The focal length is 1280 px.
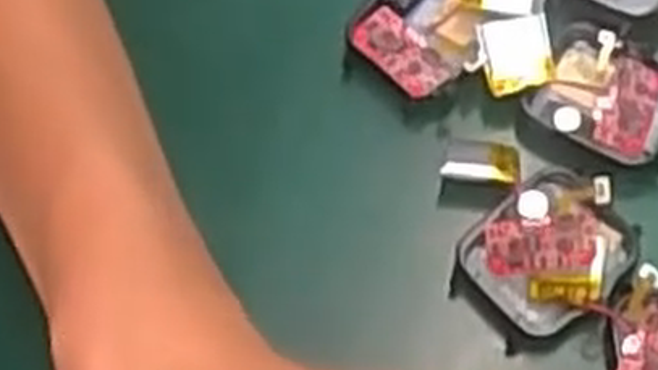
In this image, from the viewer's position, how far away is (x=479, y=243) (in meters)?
0.349

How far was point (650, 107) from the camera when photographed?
35.9 centimetres

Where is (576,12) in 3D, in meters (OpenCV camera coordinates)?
(0.072, -0.050, 0.372)

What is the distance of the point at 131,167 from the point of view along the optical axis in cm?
31.1

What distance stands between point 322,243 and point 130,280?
0.284 feet

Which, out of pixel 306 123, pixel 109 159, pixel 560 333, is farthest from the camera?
pixel 306 123

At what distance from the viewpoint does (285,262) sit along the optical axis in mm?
367

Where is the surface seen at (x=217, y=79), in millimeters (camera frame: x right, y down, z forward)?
(-33, -31, 381)

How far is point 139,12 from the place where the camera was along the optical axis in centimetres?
38.5

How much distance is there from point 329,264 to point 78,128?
0.292 ft

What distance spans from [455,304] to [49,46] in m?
0.129

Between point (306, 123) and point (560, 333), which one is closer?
point (560, 333)

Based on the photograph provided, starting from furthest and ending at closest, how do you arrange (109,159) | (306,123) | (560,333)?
1. (306,123)
2. (560,333)
3. (109,159)

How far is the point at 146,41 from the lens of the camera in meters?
0.382

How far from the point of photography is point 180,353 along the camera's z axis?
0.930ft

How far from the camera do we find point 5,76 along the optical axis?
326 mm

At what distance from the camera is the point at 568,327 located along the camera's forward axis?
34.5cm

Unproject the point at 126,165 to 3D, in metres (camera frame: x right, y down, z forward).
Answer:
(-0.048, -0.005, 0.310)

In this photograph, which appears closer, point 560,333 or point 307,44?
point 560,333

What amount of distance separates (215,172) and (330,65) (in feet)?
0.154

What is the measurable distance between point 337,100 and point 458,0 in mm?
46

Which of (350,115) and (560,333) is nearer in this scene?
(560,333)

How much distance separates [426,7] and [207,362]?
5.72 inches
